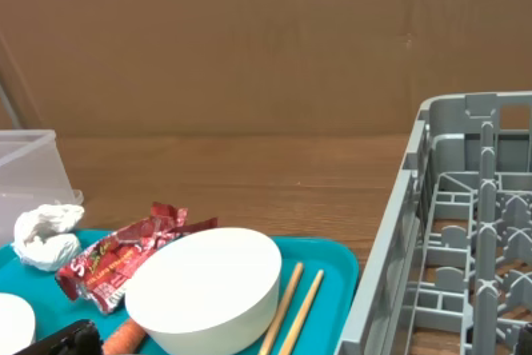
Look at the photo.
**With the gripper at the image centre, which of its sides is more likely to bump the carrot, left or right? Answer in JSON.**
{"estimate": "left"}

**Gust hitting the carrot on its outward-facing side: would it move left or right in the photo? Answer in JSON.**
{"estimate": "right"}

